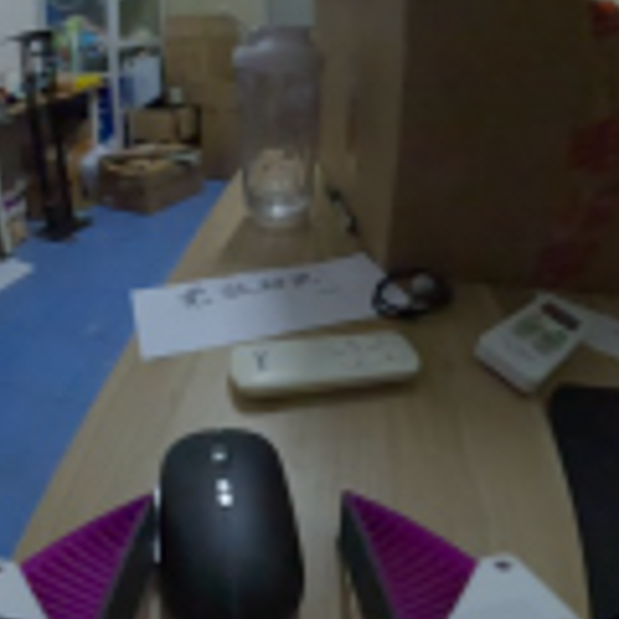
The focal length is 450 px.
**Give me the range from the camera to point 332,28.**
50.7 centimeters.

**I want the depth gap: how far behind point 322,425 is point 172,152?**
Roughly 233.1 centimeters farther from the camera.

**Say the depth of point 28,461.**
The camera is 96.7 centimeters from point 28,461.

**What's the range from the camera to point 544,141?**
32.8 centimeters, roughly.

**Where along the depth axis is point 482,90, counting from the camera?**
I'd say 30.6 centimeters.

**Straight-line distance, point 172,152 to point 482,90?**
259.5 centimeters

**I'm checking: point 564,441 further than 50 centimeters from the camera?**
no

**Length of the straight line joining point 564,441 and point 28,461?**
Roughly 119.2 centimeters in a straight line.

